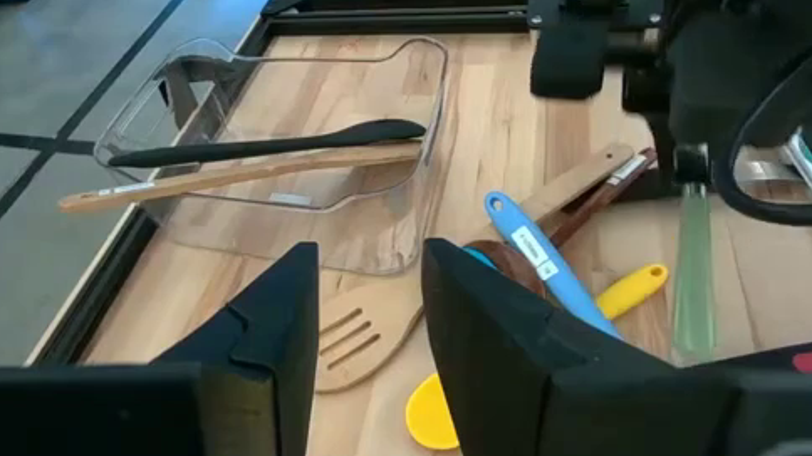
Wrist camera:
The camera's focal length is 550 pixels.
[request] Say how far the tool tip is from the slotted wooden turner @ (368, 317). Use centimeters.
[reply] 28.6 cm, roughly.
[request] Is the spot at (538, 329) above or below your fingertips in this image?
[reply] The spot at (538, 329) appears below the fingertips in the image.
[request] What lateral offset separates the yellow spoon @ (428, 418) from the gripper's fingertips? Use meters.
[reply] About 0.050 m right.
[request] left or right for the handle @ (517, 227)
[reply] Pretty sure it's right.
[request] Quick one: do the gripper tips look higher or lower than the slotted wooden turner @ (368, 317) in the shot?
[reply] In the shot, the gripper tips appear higher than the slotted wooden turner @ (368, 317).
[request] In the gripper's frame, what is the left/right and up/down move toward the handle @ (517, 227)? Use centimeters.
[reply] In the end effector's frame, pointing the fingers straight at the handle @ (517, 227) calls for a shift of 12.2 cm right and 10.9 cm down.
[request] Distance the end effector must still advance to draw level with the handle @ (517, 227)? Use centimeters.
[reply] Approximately 24.3 cm.
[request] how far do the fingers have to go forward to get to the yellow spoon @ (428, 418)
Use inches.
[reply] About 6.1 in along the axis.
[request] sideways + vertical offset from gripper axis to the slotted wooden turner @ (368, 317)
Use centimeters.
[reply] The gripper should go 1.9 cm right and 17.2 cm down.
